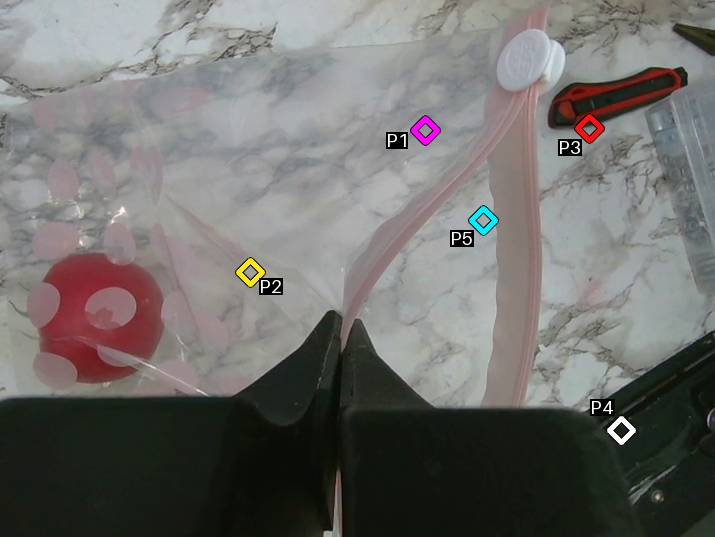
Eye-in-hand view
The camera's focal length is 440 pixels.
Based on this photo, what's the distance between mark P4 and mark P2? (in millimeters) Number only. 368
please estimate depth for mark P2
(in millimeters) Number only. 344
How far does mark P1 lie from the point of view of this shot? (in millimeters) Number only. 382
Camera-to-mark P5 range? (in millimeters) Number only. 389
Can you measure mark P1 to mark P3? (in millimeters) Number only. 168
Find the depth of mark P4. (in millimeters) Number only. 407
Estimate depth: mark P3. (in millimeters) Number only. 418
